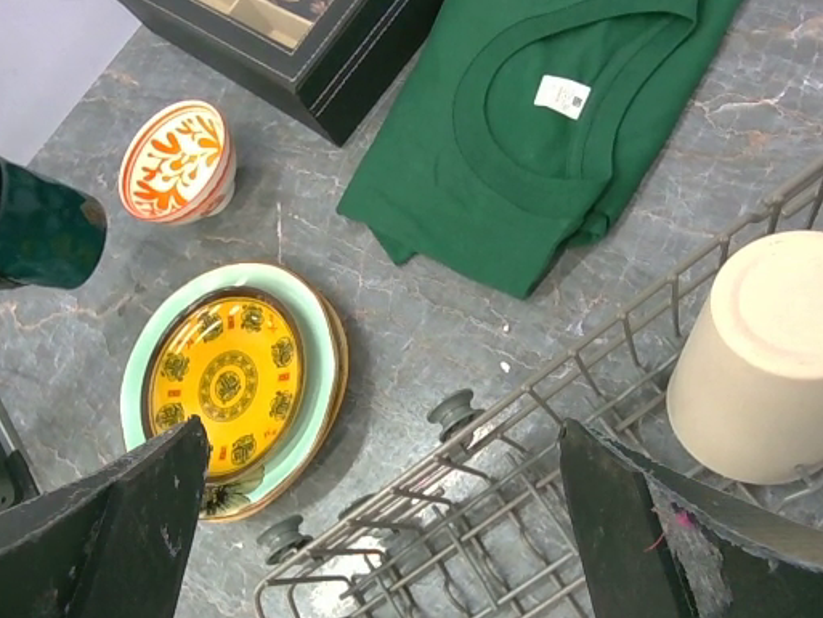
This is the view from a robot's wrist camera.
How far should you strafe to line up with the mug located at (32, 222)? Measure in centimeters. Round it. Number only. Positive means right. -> -26
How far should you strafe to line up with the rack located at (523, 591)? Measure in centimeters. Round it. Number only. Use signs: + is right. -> 8
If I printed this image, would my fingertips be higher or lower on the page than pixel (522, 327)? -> Lower.
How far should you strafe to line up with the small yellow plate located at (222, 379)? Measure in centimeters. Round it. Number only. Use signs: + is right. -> -13
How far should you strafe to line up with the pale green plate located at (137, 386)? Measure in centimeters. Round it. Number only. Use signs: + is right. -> -20
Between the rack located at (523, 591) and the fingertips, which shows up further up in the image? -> The fingertips.
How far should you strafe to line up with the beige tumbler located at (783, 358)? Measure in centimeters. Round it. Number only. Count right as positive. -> 15
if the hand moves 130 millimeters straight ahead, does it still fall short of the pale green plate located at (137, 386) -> Yes.
